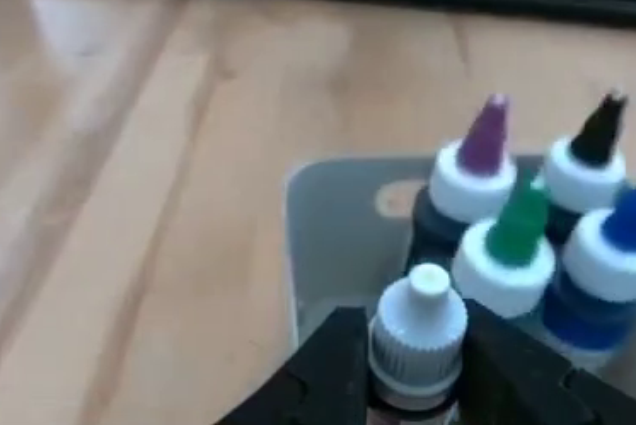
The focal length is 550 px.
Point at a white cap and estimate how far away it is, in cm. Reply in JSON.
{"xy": [418, 323], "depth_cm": 8.8}
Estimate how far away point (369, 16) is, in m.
0.498
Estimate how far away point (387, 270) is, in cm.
25.4
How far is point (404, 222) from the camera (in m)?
0.236
